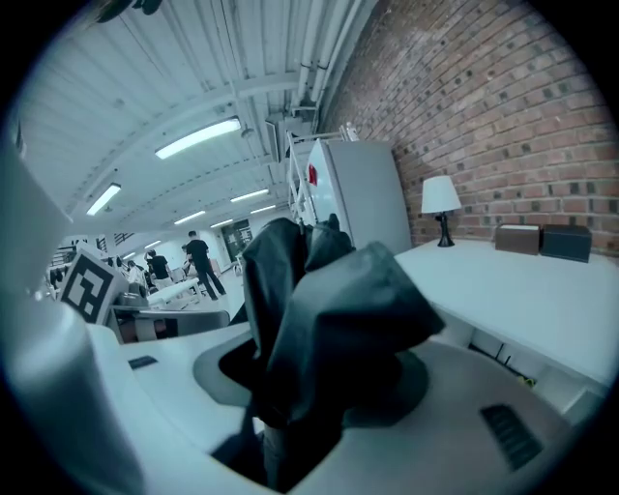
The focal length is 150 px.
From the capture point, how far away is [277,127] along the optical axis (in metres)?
1.783

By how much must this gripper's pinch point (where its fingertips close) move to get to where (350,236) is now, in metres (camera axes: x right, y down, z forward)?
(0.244, -0.124, 0.758)

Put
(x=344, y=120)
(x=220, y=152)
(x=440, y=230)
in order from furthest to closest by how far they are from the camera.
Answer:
(x=220, y=152)
(x=344, y=120)
(x=440, y=230)

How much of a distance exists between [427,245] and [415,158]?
0.590m

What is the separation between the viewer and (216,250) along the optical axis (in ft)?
13.459

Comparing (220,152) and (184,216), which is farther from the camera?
(184,216)

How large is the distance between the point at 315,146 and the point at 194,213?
469.8cm

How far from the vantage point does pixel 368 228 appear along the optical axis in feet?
2.894

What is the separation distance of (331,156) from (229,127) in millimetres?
1588

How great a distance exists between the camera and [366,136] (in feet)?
3.778

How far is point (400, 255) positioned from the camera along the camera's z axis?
72.8cm

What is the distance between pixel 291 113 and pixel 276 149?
81.2 centimetres

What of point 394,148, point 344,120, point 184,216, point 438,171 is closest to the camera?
point 438,171

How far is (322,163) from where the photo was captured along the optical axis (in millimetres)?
829

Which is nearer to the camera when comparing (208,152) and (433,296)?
(433,296)

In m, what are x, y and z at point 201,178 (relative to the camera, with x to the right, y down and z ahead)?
(-2.513, -1.602, 2.701)

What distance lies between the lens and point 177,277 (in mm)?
3631

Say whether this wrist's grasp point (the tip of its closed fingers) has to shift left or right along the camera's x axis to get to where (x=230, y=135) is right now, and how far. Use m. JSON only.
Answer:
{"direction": "left", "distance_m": 1.373}

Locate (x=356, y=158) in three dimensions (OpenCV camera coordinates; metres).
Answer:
(0.288, -0.579, 0.830)

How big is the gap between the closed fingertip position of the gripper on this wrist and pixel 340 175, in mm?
882

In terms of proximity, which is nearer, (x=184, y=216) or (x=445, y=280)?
(x=445, y=280)

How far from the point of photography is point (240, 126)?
1.417m

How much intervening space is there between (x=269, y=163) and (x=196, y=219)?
3004mm

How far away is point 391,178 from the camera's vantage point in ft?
2.937

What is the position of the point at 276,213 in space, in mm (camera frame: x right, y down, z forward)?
(-1031, -1024, 4142)

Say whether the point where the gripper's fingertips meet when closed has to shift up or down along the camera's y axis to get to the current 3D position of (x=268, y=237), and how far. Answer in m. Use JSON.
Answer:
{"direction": "up", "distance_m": 0.060}

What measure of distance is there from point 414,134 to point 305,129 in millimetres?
1862
